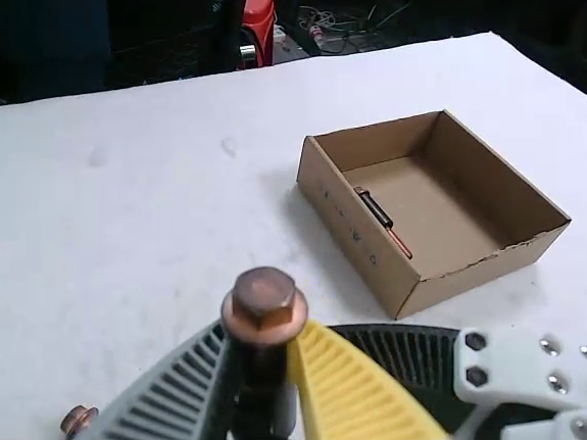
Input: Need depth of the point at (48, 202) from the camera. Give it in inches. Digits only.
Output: 16.4
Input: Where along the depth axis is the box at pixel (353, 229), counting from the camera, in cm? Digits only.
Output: 40.1
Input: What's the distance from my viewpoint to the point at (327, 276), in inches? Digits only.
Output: 15.8
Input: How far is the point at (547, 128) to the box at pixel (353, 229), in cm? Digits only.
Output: 40.3
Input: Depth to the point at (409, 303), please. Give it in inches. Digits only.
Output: 14.4
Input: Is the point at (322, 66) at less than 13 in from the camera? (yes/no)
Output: no
